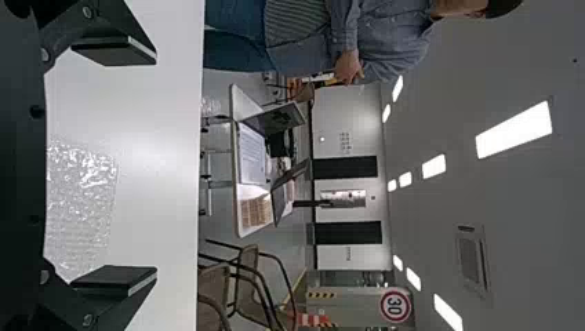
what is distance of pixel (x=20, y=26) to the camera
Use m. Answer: ~0.08 meters
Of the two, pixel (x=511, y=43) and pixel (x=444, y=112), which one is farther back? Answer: pixel (x=444, y=112)
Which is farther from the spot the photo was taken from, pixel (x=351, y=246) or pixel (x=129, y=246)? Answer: pixel (x=351, y=246)
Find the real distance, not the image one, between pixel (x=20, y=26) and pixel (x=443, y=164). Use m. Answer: ~5.17 meters
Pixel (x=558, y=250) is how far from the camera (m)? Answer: ~2.31 meters
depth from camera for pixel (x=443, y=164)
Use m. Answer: ~4.68 meters
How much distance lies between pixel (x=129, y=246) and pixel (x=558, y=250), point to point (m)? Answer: ~3.01 meters
